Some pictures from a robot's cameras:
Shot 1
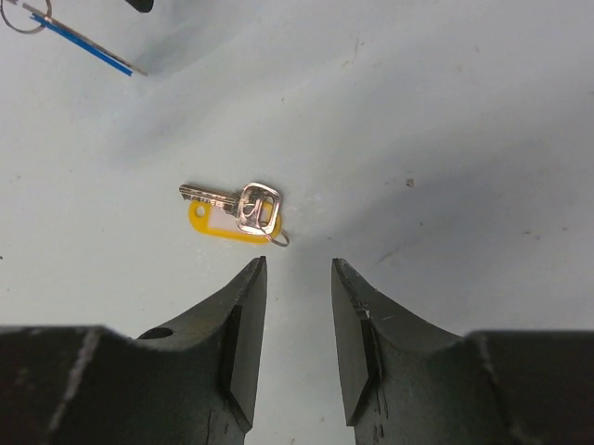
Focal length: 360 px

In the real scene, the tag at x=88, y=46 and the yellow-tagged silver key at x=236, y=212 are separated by 121 mm, point to point.
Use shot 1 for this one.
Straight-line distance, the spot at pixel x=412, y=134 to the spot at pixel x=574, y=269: 99 mm.
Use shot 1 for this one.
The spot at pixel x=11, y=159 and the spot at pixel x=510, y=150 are 272 mm apart.
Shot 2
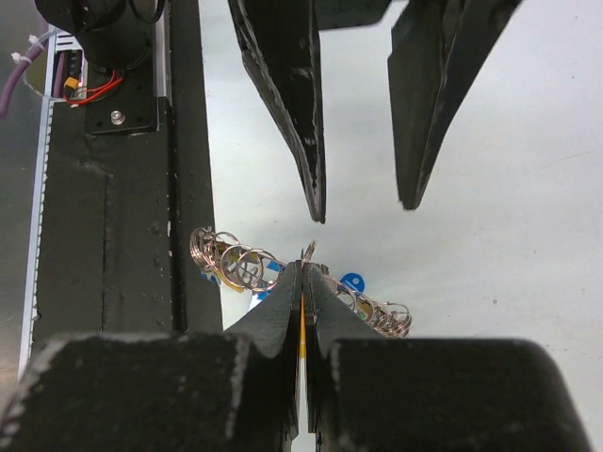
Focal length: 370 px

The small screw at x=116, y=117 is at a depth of 376 mm.
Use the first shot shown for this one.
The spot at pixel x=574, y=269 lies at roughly 169 mm from the camera.
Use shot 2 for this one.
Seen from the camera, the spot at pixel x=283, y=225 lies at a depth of 361 mm.
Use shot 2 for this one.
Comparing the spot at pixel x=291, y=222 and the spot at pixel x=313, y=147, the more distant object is the spot at pixel x=291, y=222.
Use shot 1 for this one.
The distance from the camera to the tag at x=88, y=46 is 192 mm.
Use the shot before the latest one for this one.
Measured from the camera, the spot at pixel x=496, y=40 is 170 mm away.
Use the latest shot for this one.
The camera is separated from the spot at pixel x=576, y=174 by 384 mm.
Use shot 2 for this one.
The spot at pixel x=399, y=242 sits 356 mm from the camera.
